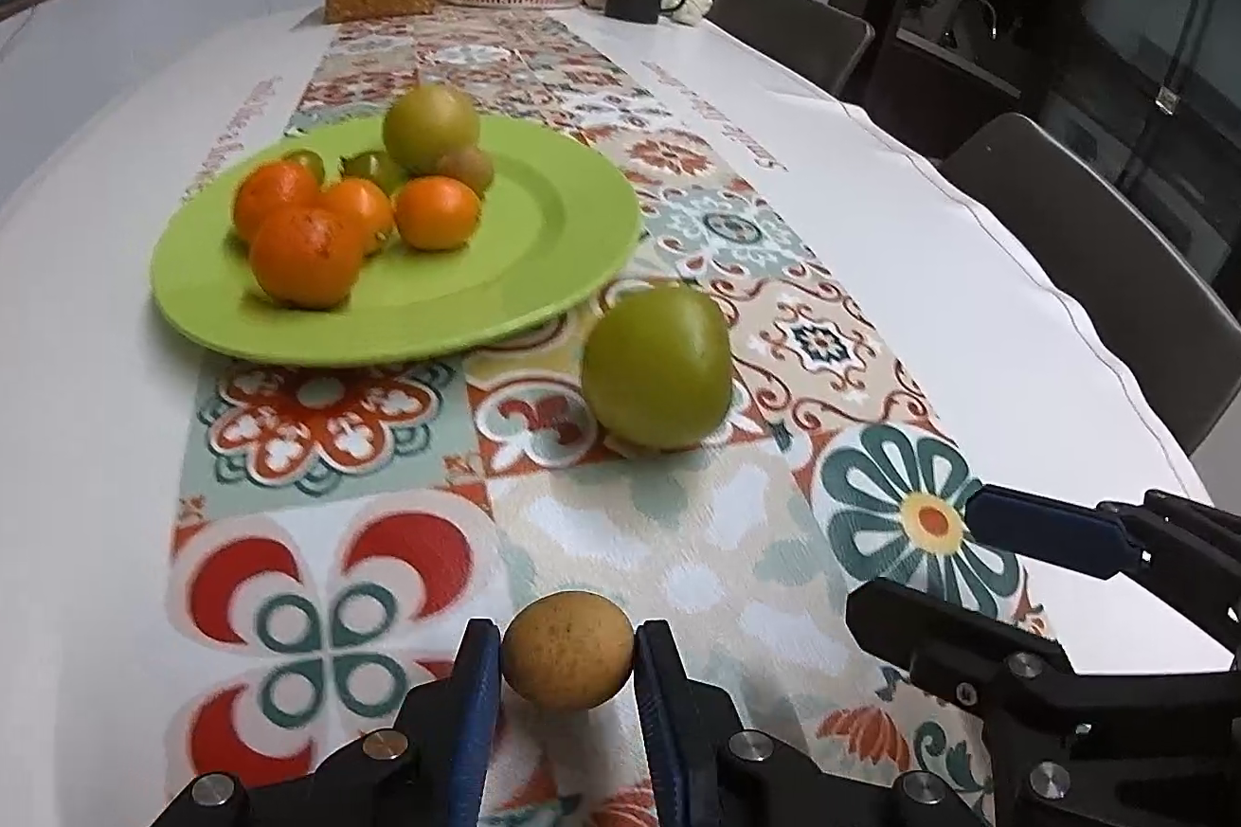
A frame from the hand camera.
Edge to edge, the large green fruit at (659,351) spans 0.041 metres.
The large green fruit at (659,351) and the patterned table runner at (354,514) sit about 0.095 metres from each other.
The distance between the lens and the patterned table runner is 0.158 metres.
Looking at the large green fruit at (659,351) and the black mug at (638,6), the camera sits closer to the large green fruit.
